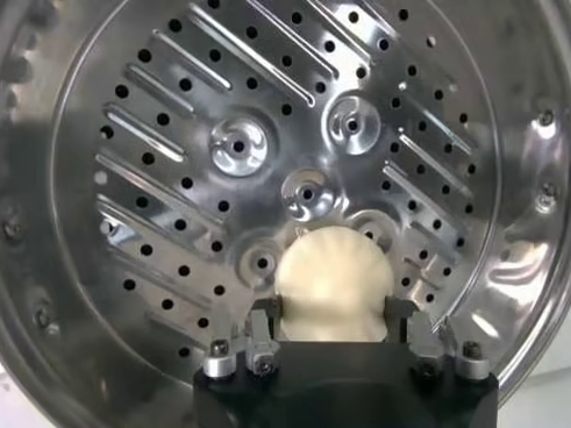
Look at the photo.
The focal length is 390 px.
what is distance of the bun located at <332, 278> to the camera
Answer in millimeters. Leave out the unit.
226
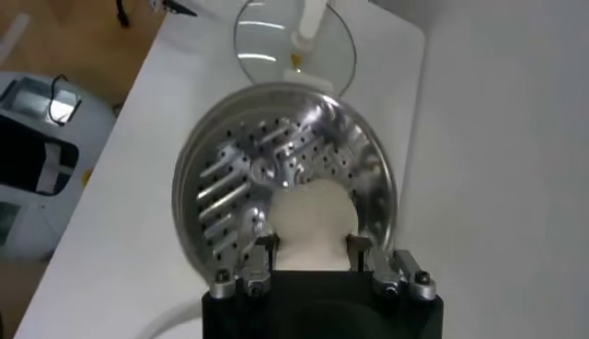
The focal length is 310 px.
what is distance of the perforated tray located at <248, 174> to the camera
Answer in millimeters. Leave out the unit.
442
